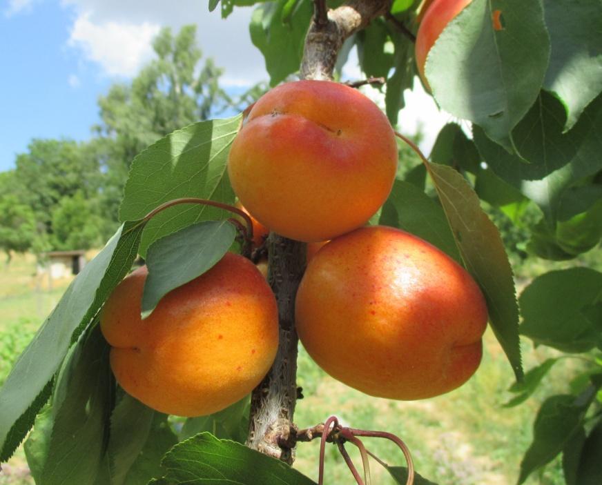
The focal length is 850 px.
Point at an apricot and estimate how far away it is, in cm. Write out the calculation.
Pixel: (391, 314)
Edge pixels: (305, 274), (480, 357)
Size in the image = sqrt((480 - 305)**2 + (357 - 274)**2) = 194 px
Real size ~ 5.2 cm
Depth = focal length * real size / size in the image = 850 * 5.2 / 194 = 22.8 cm
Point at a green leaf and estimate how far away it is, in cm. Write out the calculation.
Pixel: (482, 256)
Edge pixels: (443, 165), (522, 376)
Size in the image = sqrt((522 - 443)**2 + (376 - 165)**2) = 225 px
Real size ~ 6.5 cm
Depth = focal length * real size / size in the image = 850 * 6.5 / 225 = 24.6 cm
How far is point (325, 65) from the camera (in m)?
0.26
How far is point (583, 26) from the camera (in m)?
0.23
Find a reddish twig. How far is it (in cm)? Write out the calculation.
Pixel: (212, 204)
Edge pixels: (156, 207), (251, 225)
Size in the image = sqrt((251 - 156)**2 + (225 - 207)**2) = 97 px
Real size ~ 2.8 cm
Depth = focal length * real size / size in the image = 850 * 2.8 / 97 = 24.5 cm
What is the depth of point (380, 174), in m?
0.23
